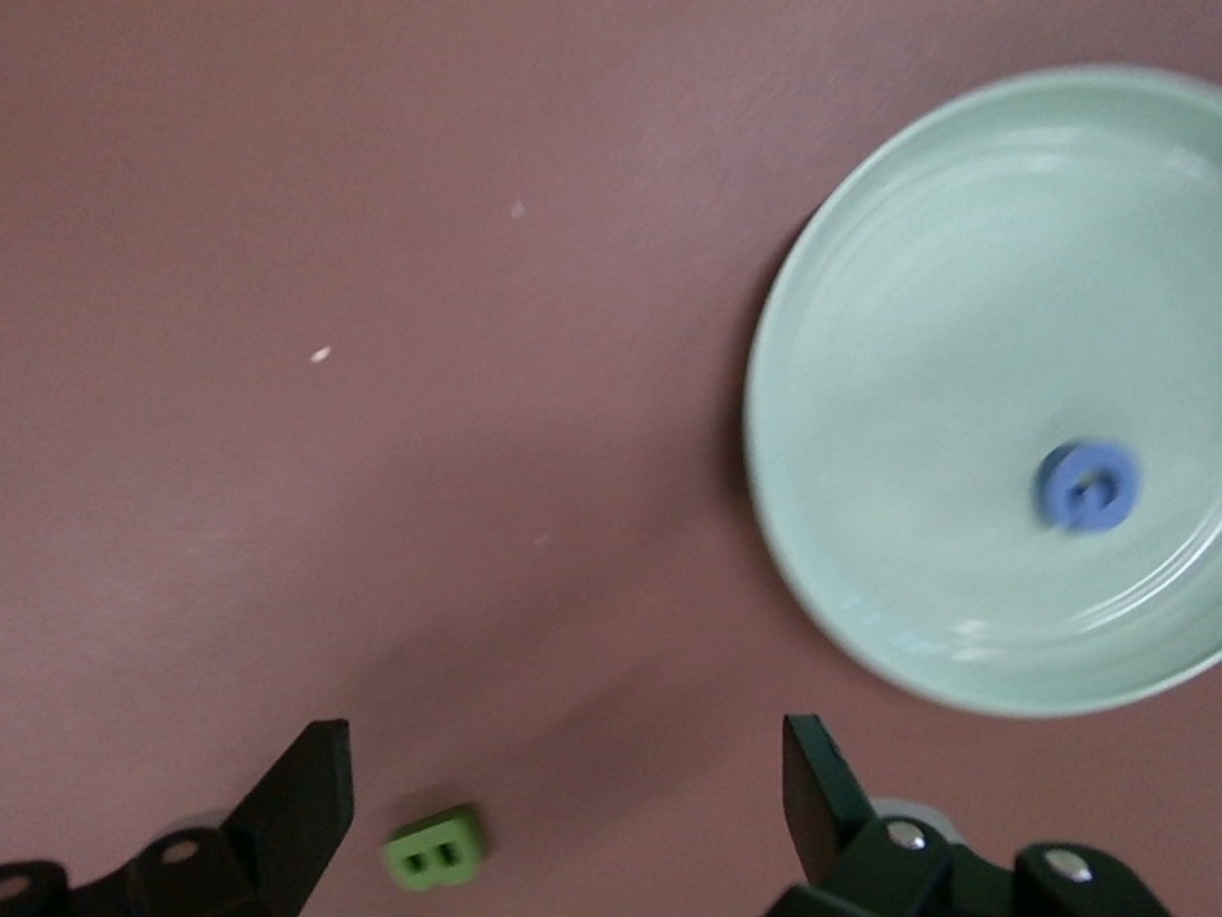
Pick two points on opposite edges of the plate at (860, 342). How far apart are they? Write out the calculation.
True size ≈ 19.1 cm
Edge pixels: (982, 90), (982, 711)
Apparent size = 711 - 90 = 621 px
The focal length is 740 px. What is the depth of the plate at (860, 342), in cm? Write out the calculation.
Distance = focal length × true size / apparent size = 740 × 19.1 / 621 = 22.8 cm
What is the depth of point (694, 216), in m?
0.244
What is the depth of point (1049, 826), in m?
0.274
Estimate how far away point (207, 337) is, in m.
0.248
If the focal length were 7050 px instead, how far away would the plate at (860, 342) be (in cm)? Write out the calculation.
Distance = focal length × true size / apparent size = 7050 × 19.1 / 621 = 216.8 cm
